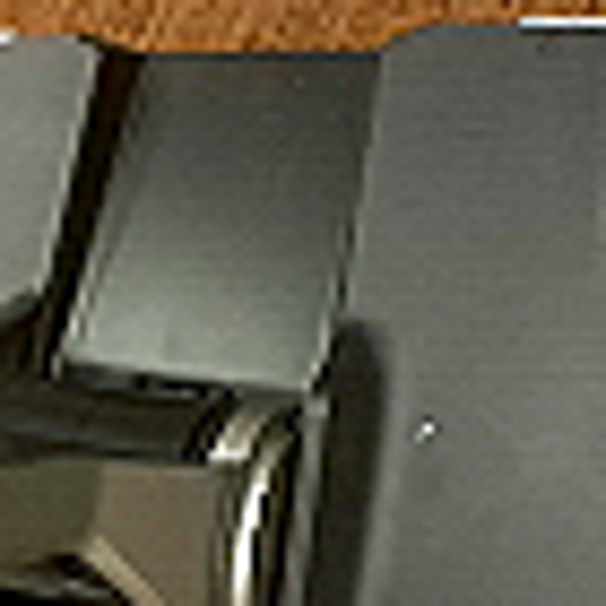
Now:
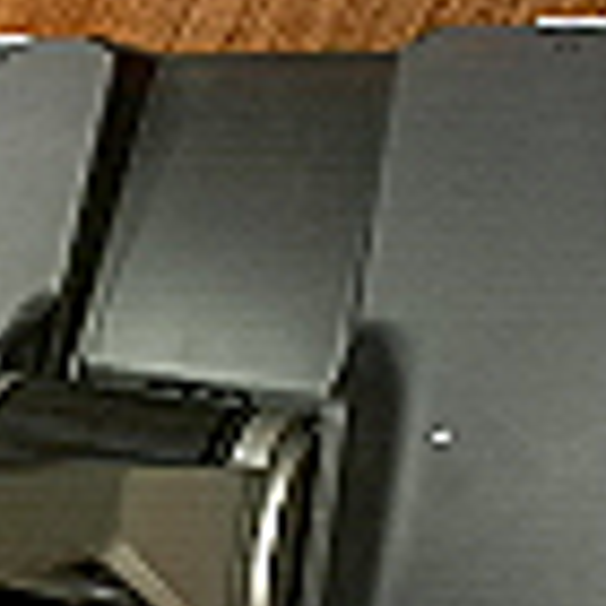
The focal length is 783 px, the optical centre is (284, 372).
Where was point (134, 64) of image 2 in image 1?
[117, 64]
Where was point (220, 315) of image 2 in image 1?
[204, 314]
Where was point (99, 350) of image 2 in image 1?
[82, 349]
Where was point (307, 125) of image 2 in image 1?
[290, 124]
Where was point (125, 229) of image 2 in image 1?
[108, 233]
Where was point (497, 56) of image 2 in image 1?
[479, 56]
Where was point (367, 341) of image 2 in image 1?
[350, 339]
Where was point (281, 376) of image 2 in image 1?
[264, 372]
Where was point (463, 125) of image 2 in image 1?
[444, 125]
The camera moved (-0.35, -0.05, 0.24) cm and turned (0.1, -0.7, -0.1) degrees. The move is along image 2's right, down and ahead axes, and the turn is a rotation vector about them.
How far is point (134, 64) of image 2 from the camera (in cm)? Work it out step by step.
Same point in image 1: (117, 64)
Lens distortion: small
Corrected for the turn = (117, 64) rotated by (-0.1, 0.7, 0.1) degrees = (128, 66)
Shift in x = 128 - 134 = -6 px, too small to triangulate
Depth ≈ 51.2 cm
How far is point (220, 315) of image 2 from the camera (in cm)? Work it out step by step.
Same point in image 1: (204, 314)
Lens distortion: small
Corrected for the turn = (204, 314) rotated by (-0.1, 0.7, 0.1) degrees = (214, 315)
Shift in x = 214 - 220 = -6 px, too small to triangulate
Depth ≈ 48.0 cm
